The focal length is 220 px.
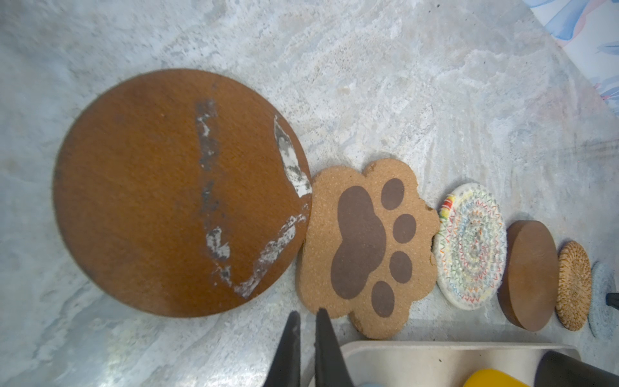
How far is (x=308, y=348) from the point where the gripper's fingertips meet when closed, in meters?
0.05

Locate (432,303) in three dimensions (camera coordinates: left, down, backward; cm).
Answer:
(-10.7, 8.2, -18.1)

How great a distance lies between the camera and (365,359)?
14.7 cm

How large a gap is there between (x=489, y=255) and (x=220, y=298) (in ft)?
0.78

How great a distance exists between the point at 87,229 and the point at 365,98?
17.0 centimetres

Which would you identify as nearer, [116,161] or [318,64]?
[116,161]

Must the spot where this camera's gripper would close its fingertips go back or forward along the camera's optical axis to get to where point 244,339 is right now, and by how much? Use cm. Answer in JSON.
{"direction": "forward", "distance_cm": 2.5}

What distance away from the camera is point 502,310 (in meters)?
0.22

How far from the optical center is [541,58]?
280mm

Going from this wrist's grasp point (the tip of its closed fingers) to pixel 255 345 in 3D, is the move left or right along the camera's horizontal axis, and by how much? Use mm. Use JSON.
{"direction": "left", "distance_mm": 27}

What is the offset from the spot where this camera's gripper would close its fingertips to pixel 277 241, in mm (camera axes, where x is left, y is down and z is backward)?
(14, -29, -22)

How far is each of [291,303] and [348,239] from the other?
0.05 metres

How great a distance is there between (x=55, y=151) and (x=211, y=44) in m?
0.09

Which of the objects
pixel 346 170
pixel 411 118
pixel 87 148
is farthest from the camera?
pixel 411 118

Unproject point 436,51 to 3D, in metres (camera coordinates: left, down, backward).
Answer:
(-0.119, -0.123, -0.195)

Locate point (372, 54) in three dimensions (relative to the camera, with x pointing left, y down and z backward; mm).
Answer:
(-51, -102, -164)

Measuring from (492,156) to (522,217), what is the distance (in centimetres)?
8.3

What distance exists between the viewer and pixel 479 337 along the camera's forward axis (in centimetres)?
20.6

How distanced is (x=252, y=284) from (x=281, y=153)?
0.07 metres

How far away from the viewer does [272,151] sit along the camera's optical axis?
117mm

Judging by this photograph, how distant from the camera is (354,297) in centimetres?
14.1

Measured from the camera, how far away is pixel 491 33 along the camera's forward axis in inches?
9.21

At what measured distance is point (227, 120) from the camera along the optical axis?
0.11 metres

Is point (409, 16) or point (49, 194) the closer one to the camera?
point (49, 194)

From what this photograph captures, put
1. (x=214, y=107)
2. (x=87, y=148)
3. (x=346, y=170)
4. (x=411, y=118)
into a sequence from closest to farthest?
(x=87, y=148) < (x=214, y=107) < (x=346, y=170) < (x=411, y=118)

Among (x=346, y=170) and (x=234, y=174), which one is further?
(x=346, y=170)

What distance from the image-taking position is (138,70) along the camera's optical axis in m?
0.10
